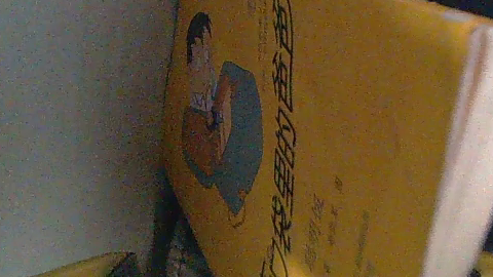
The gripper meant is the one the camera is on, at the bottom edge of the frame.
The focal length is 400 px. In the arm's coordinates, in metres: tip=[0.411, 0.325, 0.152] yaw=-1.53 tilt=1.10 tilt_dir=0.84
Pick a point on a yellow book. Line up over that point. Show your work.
Yellow book: pixel (332, 180)
Spot straight below the gripper: (346, 262)
Gap right in the picture ≈ 0.000 m
Gap up in the picture ≈ 0.021 m
Picture right, in the arm's axes = (cos(yaw), sin(yaw)) = (cos(-1.53), sin(-1.53)) = (0.041, -0.999)
Picture up, in the arm's axes = (-sin(yaw), cos(yaw)) = (0.999, 0.041)
Move = gap right * picture right + gap up * picture up = 0.000 * (0.041, -0.999) + 0.021 * (0.999, 0.041) = (0.021, 0.001) m
Target = tip + move = (0.411, 0.325) + (0.021, 0.001) = (0.432, 0.326) m
Length of the move = sqrt(0.021^2 + 0.001^2) = 0.021 m
Lined up already (within 0.02 m)? 0.021 >= 0.02, so no
